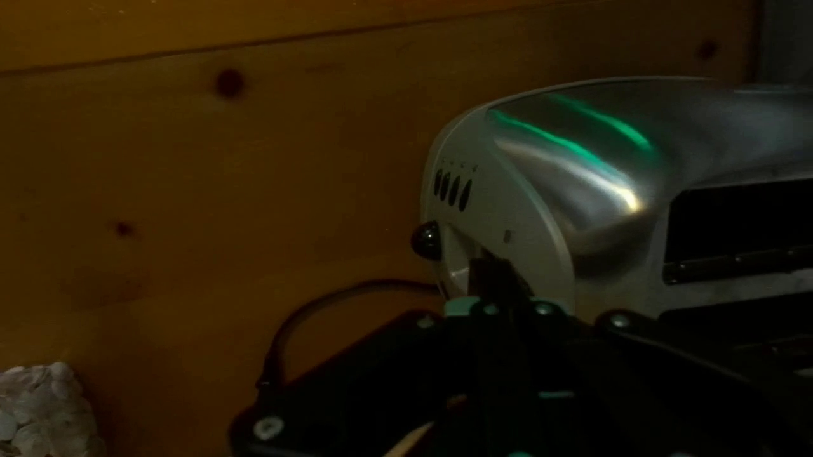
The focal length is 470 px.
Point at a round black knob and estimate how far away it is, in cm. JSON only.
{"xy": [427, 240], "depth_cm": 28.3}
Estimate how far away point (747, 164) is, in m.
0.176
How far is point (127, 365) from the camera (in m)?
0.348
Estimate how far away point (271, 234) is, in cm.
33.8
